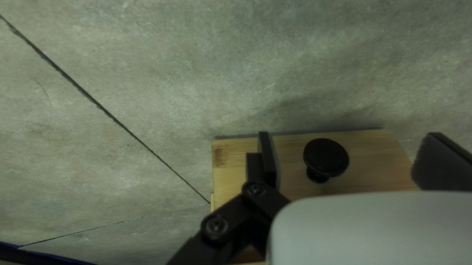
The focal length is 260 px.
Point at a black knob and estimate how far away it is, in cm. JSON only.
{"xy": [325, 156], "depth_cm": 17.8}
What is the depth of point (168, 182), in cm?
27.7
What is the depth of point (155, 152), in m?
0.232
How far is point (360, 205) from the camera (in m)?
0.078
